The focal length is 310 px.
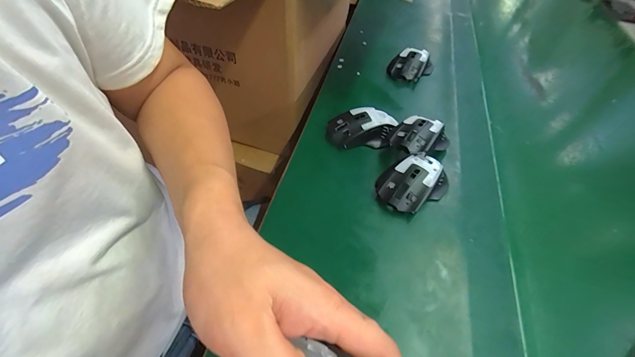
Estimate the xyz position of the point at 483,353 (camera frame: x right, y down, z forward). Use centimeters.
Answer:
(16.1, 16.9, 29.5)

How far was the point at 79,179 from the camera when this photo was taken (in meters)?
0.21

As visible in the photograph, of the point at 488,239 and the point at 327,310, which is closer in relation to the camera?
the point at 327,310

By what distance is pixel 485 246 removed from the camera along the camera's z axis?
1.192ft

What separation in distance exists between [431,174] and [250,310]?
31.2 cm

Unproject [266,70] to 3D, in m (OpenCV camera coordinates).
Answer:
(-0.095, -0.200, 0.567)

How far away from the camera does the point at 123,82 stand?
0.28 m

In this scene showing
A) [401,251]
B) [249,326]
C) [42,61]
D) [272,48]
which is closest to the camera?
[249,326]

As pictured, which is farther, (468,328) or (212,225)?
(468,328)

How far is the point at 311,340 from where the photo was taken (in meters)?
0.17

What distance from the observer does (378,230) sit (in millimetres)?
384

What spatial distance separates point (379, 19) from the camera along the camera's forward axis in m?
0.79

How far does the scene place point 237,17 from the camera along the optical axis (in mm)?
519

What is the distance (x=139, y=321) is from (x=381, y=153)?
0.37 metres

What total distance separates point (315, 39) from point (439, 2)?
0.49 meters

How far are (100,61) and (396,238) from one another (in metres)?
0.34

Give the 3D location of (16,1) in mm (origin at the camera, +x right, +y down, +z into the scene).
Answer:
(-164, -96, 166)

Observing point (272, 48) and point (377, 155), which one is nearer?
point (377, 155)

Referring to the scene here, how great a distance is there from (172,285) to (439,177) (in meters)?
0.35

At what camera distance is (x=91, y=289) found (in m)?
0.25

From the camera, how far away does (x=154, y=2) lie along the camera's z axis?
0.28 m

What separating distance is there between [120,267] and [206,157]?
126 mm

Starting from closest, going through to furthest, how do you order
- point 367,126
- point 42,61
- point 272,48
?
point 42,61, point 367,126, point 272,48
